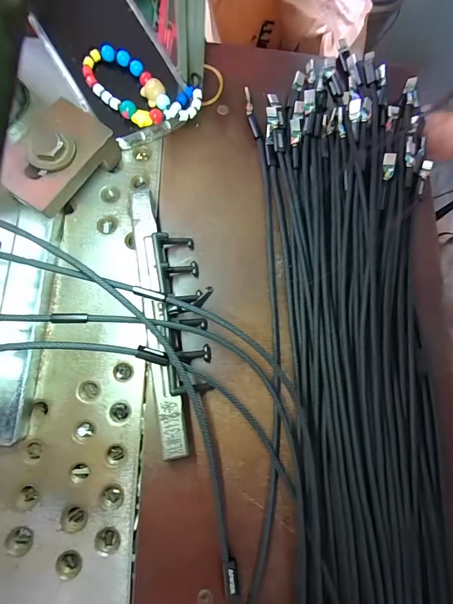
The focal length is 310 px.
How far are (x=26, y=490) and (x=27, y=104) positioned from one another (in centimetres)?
28.0

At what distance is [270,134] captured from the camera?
9.94 inches

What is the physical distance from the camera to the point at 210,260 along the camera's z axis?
0.23 metres

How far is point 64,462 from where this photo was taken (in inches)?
7.71

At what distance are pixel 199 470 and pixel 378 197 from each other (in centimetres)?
23.6

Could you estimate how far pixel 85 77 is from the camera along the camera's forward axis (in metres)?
0.23

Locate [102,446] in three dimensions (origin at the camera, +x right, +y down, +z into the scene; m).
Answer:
(-0.080, 0.093, 0.200)

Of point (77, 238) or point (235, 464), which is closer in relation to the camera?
point (235, 464)

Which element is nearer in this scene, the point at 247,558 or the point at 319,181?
the point at 247,558

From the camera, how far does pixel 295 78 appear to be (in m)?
0.27

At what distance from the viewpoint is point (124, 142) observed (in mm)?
242

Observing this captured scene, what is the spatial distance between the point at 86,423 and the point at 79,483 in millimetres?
35

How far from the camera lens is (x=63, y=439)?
19.8cm

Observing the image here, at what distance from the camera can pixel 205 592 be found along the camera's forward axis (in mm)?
187

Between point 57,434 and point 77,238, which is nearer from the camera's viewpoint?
point 57,434

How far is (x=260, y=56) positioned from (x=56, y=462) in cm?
35.2

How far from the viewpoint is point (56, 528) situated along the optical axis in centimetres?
18.7

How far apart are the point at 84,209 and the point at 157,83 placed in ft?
0.35

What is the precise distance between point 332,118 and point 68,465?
1.070 feet

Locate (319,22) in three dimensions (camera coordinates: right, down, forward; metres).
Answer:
(0.195, -0.587, 0.652)

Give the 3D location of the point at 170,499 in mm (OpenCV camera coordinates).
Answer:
(-36, 126, 199)
